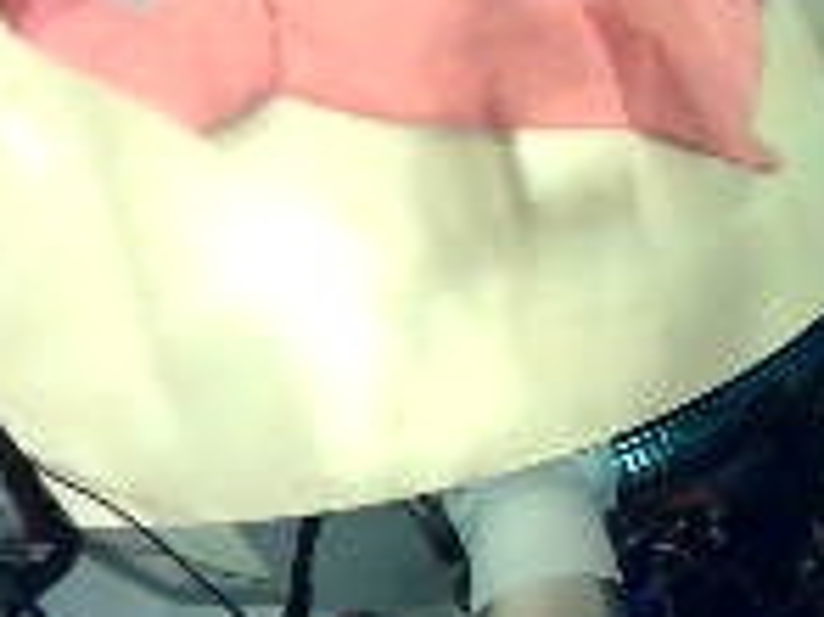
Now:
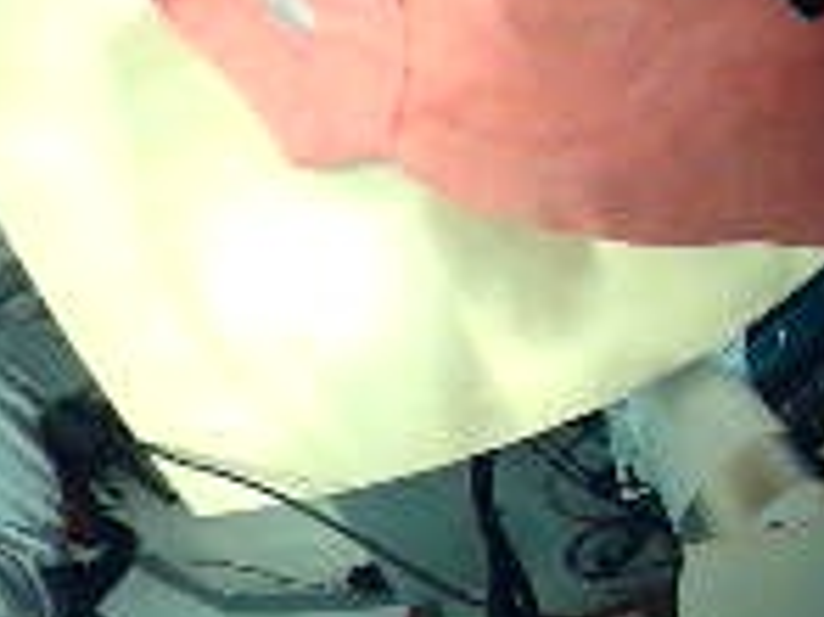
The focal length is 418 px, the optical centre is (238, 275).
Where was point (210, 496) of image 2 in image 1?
[85, 512]
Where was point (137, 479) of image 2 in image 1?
hidden
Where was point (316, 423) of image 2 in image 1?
[160, 462]
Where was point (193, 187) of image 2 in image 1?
[43, 252]
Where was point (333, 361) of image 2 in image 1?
[165, 414]
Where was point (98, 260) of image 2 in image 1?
out of view
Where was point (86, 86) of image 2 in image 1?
out of view
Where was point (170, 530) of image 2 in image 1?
hidden
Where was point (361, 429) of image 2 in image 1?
[197, 472]
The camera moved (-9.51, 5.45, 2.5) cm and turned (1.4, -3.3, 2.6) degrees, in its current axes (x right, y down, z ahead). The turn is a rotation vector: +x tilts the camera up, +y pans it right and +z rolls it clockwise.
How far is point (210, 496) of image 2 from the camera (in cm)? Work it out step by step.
Same point in image 1: (85, 512)
Lens distortion: too large to triangulate
Depth ~ 36.2 cm
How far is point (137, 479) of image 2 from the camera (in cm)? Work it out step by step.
Same point in image 1: hidden, so can't triangulate
Depth ~ 155.3 cm
